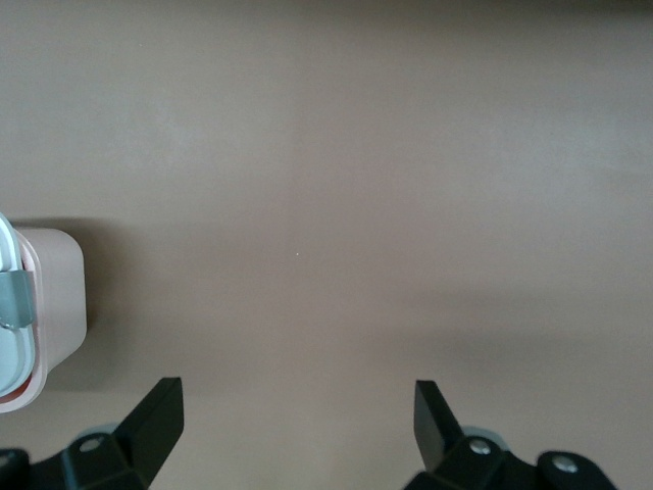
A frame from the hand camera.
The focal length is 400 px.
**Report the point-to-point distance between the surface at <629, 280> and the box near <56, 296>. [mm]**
827

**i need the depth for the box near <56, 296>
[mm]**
513

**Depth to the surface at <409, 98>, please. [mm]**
571

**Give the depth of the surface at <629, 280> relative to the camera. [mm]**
606

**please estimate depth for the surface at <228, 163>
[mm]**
581

